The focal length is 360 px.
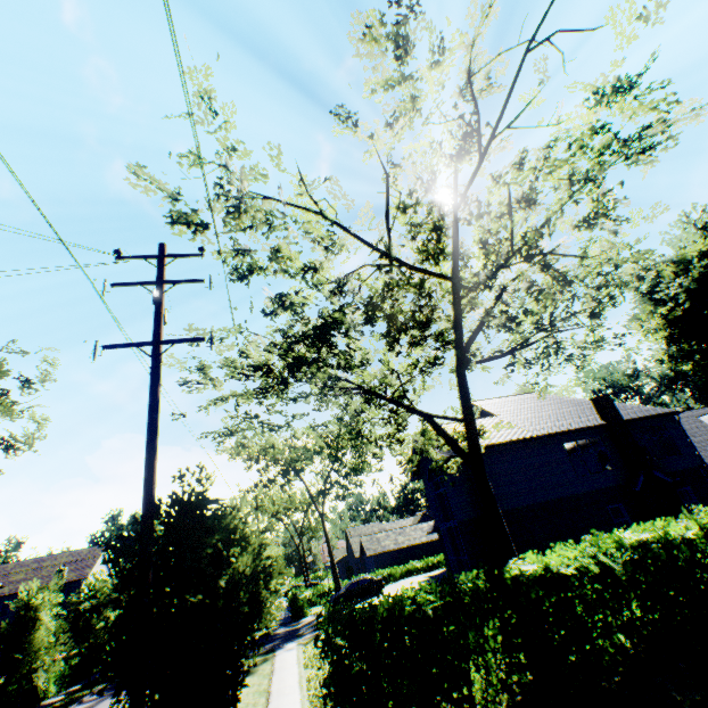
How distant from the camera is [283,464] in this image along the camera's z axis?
4167 cm

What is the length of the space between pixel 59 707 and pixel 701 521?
1230 inches

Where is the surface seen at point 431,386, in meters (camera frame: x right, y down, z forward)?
(3.24, 1.36, 15.16)

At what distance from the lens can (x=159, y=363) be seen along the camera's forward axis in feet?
25.7

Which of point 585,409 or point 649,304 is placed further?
point 649,304

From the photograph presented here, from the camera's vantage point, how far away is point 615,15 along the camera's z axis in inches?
299

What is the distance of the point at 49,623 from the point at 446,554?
70.5 feet

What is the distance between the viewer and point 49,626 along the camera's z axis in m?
18.5

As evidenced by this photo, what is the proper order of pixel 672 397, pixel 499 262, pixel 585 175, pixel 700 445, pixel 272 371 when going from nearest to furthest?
pixel 585 175
pixel 499 262
pixel 272 371
pixel 700 445
pixel 672 397

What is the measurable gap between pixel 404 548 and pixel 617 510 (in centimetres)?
3158

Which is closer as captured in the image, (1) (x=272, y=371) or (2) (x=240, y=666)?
(2) (x=240, y=666)

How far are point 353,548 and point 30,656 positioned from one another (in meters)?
43.2

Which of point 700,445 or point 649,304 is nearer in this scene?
point 700,445

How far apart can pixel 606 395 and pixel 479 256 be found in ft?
61.8

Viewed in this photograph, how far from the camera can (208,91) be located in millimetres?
7897

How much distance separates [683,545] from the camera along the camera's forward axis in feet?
31.1

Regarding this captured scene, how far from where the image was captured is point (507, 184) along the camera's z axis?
9137 millimetres

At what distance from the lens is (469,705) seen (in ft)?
23.1

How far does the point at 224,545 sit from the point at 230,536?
0.26m

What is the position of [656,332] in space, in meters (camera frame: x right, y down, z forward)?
(43.76, -3.04, 52.57)

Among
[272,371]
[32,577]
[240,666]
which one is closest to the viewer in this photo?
[240,666]

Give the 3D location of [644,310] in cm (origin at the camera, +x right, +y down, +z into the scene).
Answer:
(4126, -621, 5155)

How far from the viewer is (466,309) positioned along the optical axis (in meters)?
11.4
